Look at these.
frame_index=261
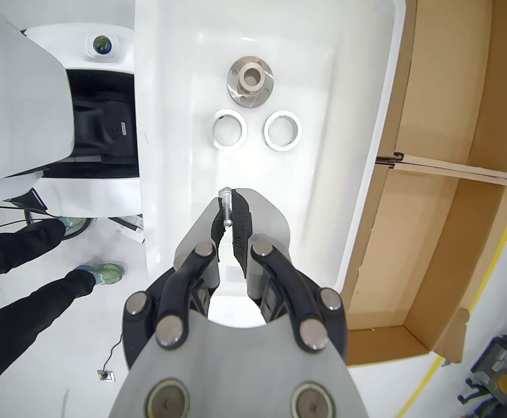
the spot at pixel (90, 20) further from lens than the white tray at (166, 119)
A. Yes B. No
A
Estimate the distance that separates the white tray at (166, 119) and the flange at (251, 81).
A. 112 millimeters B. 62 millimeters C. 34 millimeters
A
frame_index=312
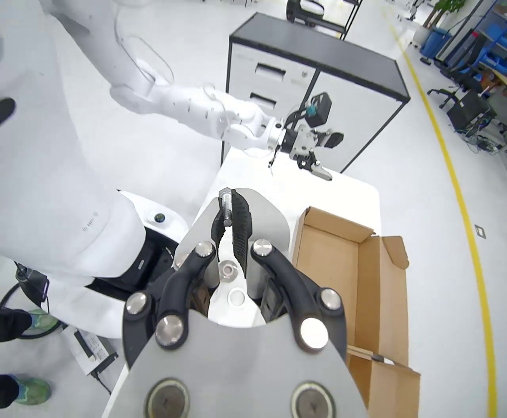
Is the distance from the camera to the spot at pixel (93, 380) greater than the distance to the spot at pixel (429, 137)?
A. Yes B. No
B
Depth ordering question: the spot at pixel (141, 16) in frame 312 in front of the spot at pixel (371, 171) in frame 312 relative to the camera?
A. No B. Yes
A
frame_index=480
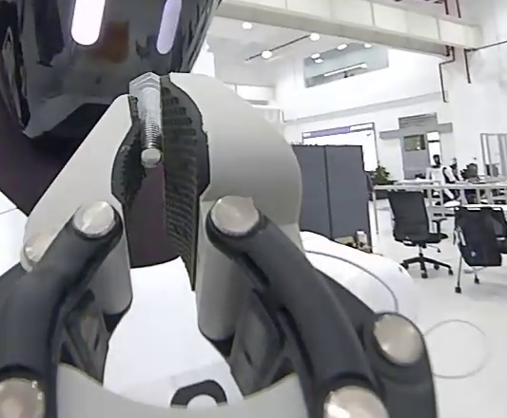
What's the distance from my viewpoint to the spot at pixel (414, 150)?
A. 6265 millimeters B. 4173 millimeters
A
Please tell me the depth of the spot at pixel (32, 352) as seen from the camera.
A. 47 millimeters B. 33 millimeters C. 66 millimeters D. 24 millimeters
C
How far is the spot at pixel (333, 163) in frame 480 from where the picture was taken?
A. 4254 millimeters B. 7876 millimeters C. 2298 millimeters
A
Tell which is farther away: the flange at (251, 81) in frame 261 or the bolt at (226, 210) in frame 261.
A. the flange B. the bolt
A
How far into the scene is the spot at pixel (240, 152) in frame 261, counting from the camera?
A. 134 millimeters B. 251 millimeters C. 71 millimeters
B
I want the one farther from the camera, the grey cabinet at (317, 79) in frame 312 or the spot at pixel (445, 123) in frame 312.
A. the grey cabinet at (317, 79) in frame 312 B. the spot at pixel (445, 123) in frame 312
B
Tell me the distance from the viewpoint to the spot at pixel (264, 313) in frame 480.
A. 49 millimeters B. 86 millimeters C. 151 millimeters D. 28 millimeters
B
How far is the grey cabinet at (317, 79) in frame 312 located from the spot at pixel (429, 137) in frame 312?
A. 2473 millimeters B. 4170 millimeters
A
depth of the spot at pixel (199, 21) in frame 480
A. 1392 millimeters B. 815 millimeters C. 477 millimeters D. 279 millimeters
D
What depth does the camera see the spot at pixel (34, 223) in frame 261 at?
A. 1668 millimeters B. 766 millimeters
B
